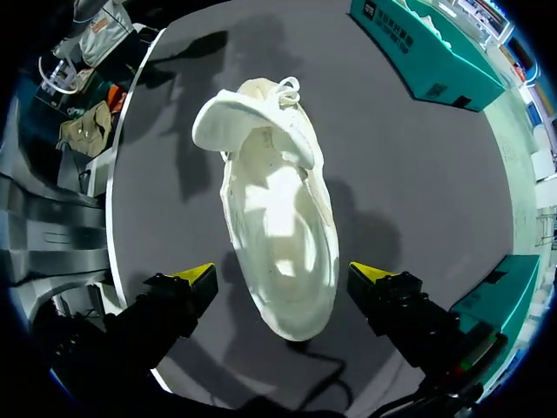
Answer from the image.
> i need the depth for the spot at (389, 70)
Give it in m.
0.257m
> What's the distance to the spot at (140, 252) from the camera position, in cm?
23.4cm
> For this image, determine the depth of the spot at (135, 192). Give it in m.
0.250m
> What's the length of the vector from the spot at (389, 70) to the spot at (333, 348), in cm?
50.2cm
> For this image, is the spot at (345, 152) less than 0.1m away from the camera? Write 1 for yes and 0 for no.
0
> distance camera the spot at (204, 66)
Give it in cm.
28.2cm
